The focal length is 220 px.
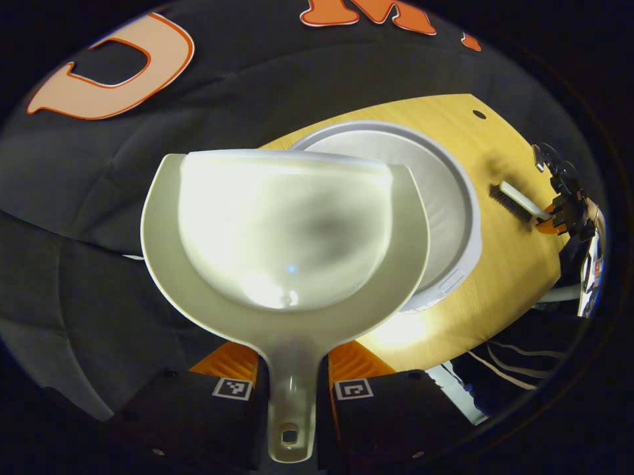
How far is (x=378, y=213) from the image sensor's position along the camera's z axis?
0.17 m

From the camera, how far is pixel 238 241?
0.465ft

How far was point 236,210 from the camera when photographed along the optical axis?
0.475 feet

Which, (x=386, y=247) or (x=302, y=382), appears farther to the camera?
(x=386, y=247)

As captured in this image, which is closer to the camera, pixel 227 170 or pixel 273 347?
pixel 273 347

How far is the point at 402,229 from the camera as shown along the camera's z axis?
0.16 metres

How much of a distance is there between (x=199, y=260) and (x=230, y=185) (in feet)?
0.22

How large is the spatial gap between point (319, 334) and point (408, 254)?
0.09 meters

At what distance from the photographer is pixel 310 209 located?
0.15m

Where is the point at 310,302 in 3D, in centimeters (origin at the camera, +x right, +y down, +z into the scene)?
(-0.3, 5.1, 14.0)

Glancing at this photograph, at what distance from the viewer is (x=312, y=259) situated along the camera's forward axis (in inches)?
5.90

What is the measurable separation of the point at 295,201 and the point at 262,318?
9.6 centimetres

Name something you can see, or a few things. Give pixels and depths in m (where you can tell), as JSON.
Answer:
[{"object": "round white garbage bin", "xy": [450, 198]}, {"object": "small white-handled broom", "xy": [516, 203]}, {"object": "wooden table", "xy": [500, 264]}, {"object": "pale translucent plastic dustpan", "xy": [288, 245], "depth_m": 0.148}]

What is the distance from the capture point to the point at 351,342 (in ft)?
0.35

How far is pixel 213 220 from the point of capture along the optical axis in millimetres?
140

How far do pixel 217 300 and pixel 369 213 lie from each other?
13.4 cm

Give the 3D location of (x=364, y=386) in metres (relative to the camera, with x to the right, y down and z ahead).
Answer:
(0.022, 0.066, 0.062)

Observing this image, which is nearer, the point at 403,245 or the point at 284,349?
the point at 284,349
